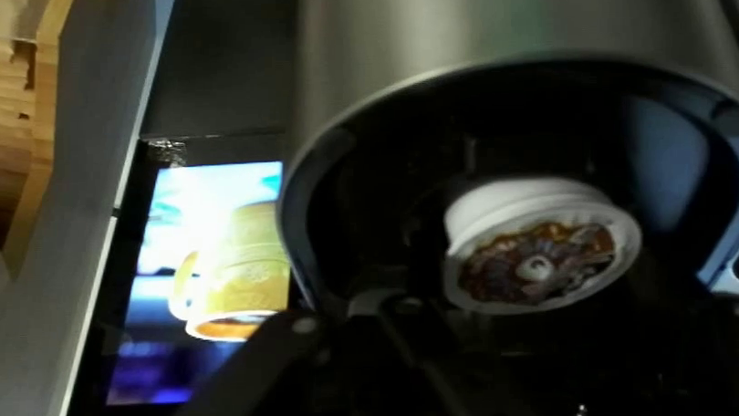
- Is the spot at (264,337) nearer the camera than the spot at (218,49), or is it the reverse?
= spot at (264,337)
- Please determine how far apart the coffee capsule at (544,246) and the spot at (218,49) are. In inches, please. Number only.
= 8.1
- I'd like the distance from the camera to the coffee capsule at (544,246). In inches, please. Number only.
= 5.9
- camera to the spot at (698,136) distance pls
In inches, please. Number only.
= 5.6
